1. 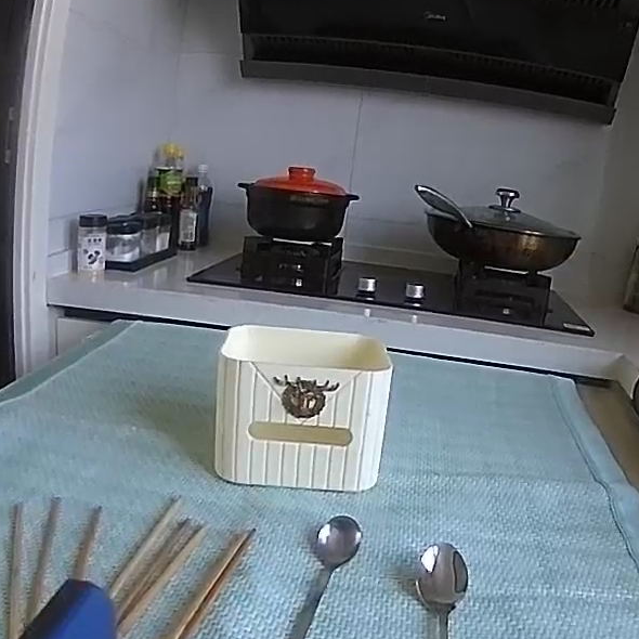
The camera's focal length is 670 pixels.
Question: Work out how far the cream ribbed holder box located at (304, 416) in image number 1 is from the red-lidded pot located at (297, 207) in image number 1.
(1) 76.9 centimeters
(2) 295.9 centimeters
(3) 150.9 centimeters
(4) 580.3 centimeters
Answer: 1

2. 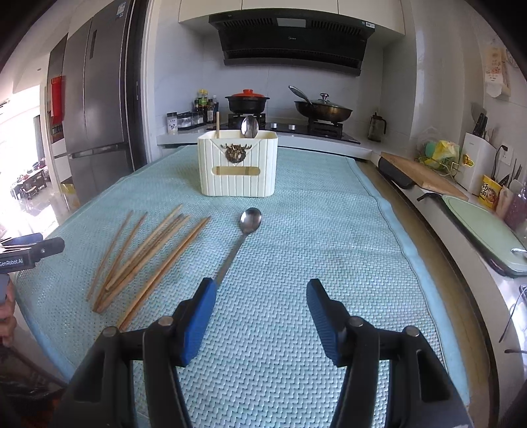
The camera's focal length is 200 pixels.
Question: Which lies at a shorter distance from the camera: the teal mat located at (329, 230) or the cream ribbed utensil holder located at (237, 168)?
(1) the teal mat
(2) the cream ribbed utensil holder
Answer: 1

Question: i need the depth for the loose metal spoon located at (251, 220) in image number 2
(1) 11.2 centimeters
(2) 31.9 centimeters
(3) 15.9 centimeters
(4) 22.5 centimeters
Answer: 2

